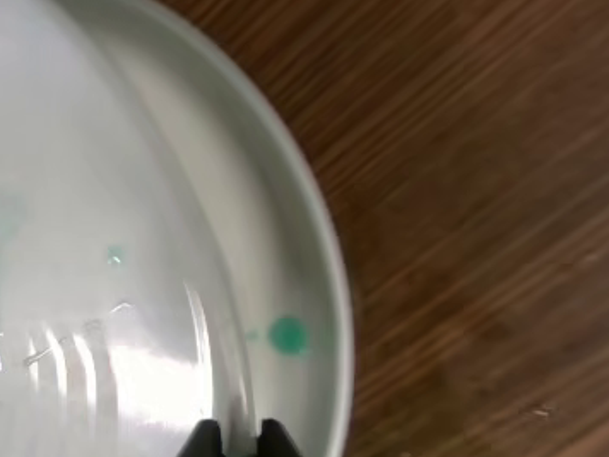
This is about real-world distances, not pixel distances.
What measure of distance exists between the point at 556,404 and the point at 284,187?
0.080 metres

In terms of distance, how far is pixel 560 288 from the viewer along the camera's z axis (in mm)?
132

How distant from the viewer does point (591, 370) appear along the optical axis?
13.0 cm

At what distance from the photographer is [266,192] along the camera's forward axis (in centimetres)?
13.6

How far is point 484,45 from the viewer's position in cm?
13.4

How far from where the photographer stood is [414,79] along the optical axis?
0.449 feet

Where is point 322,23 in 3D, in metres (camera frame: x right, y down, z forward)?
(0.004, -0.051, 0.140)

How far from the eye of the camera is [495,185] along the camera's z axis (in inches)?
5.27

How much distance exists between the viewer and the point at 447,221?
135 millimetres

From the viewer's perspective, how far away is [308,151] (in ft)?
0.461

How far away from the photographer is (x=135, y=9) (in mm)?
132

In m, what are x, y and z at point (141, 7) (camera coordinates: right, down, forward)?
(-0.040, -0.054, 0.132)

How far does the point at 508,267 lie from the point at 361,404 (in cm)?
4.8

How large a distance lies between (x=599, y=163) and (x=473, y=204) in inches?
1.09

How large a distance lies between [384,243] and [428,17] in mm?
55

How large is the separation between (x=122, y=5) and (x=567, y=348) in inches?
5.16

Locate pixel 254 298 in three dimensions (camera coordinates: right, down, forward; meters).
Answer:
(-0.013, 0.017, 0.137)

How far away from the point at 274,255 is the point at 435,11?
6.9 cm
